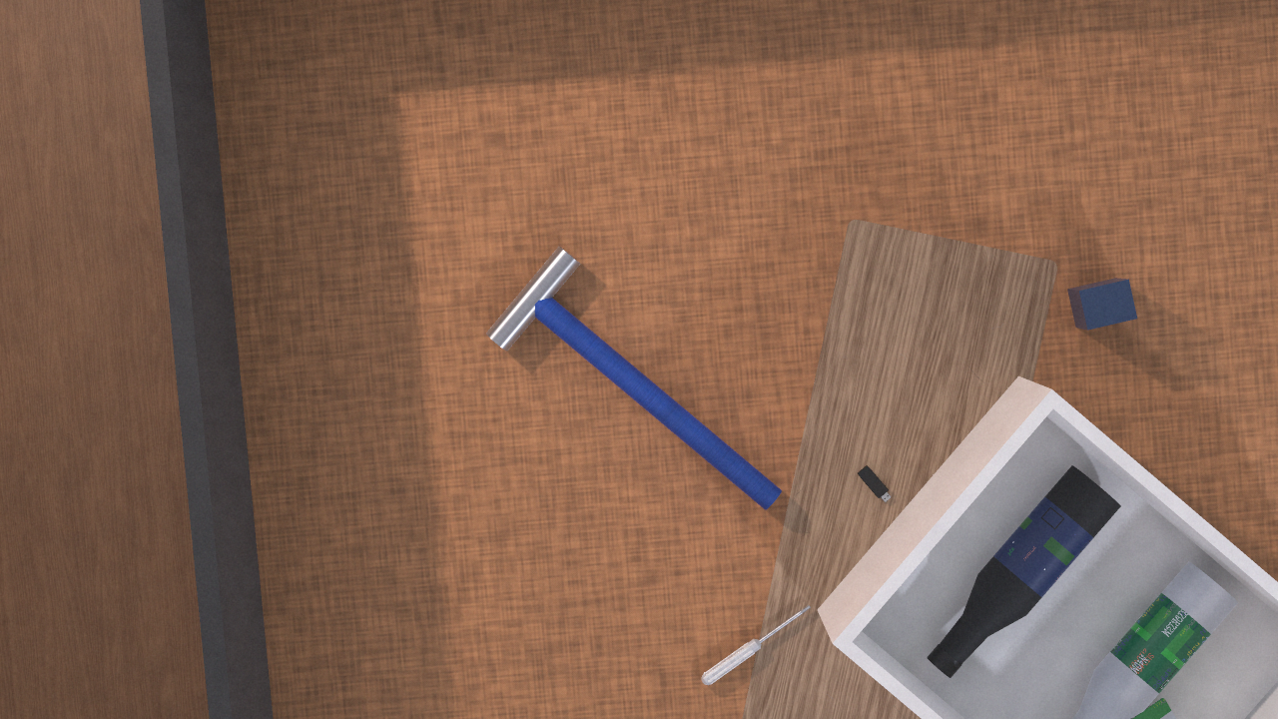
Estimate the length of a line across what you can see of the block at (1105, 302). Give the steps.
True span ≈ 5.6 cm
Edges: (1073, 310), (1132, 296)
Apparent span = √((1132 − 1073)² + (310 − 296)²) = 61 px
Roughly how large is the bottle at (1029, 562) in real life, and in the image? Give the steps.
True span ≈ 23.1 cm
Edges: (938, 668), (1097, 485)
Apparent span = √((1097 − 938)² + (668 − 485)²) = 242 px
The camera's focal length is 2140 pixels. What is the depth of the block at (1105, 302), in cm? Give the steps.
Distance = focal length × true span / apparent span = 2140 × 5.6 / 61 = 196.5 cm
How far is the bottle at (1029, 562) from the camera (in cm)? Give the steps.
Distance = focal length × true span / apparent span = 2140 × 23.1 / 242 = 204.3 cm
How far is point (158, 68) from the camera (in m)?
1.87
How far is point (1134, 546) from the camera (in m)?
2.08
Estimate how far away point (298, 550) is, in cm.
208.5
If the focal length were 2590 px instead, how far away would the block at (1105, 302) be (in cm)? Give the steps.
Distance = focal length × true span / apparent span = 2590 × 5.6 / 61 = 237.8 cm
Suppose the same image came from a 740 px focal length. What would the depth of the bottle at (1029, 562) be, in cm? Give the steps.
Distance = focal length × true span / apparent span = 740 × 23.1 / 242 = 70.6 cm
